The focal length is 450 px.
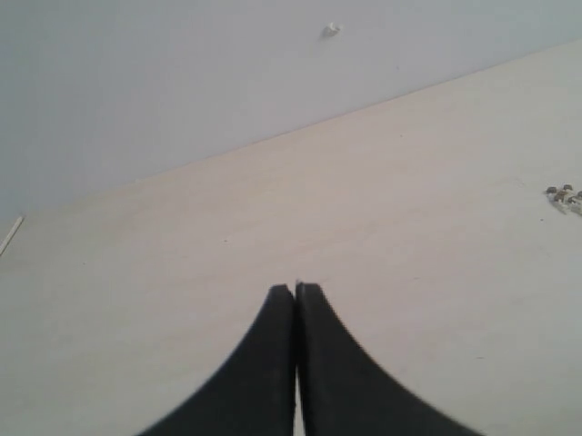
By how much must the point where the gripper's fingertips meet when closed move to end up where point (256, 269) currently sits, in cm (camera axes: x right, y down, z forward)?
(-3.4, 3.9, 32.1)

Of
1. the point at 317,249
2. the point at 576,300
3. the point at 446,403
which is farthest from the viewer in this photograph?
the point at 317,249

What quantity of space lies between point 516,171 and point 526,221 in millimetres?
80

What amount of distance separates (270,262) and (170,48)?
12.44 inches

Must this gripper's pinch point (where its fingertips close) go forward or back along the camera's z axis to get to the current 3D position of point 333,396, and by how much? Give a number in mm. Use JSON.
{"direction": "back", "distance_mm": 52}

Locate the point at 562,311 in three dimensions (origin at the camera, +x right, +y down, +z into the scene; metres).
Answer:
(0.192, 0.080, 0.318)

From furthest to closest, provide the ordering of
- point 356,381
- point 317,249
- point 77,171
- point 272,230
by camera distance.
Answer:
point 77,171, point 272,230, point 317,249, point 356,381

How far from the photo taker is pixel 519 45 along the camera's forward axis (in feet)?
2.192

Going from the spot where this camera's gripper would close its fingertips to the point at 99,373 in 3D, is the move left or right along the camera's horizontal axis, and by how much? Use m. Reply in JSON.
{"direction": "left", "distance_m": 0.164}

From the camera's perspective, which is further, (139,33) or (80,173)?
(80,173)

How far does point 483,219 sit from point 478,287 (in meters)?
0.085

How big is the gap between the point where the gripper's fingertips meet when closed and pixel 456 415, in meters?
0.215

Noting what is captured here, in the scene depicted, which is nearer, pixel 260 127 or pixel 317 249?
pixel 317 249

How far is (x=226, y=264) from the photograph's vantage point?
461 mm

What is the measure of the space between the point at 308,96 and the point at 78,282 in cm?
38.7

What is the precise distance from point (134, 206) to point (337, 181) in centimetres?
28.6

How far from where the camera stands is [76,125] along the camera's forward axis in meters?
0.612

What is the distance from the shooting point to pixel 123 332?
0.421 metres

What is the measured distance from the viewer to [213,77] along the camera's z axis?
608mm

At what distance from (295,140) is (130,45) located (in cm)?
24.9

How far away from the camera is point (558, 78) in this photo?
0.594m

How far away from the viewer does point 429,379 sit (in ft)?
0.993

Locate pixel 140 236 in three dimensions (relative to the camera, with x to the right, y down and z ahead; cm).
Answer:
(-18.2, 4.8, 55.0)

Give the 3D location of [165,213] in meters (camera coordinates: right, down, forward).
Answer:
(-0.161, 0.021, 0.580)

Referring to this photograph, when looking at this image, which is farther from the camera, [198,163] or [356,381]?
[198,163]

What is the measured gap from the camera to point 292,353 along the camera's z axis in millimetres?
89

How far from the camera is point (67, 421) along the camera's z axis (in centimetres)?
35.5
